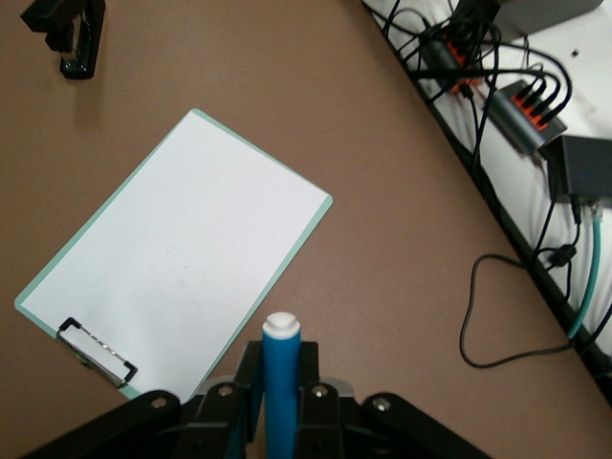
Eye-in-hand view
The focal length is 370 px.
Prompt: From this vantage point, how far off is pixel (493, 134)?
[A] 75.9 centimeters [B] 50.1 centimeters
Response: B

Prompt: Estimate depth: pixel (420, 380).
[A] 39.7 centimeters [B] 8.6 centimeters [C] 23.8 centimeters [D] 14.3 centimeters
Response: A

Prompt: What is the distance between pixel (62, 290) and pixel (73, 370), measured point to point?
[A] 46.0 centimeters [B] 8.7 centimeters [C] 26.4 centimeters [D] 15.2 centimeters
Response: B

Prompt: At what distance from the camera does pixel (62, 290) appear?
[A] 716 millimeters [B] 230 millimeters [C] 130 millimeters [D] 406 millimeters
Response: D

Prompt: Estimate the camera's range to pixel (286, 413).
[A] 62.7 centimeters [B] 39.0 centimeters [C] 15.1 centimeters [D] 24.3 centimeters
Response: C

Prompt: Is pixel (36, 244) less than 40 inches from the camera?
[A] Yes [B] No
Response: A

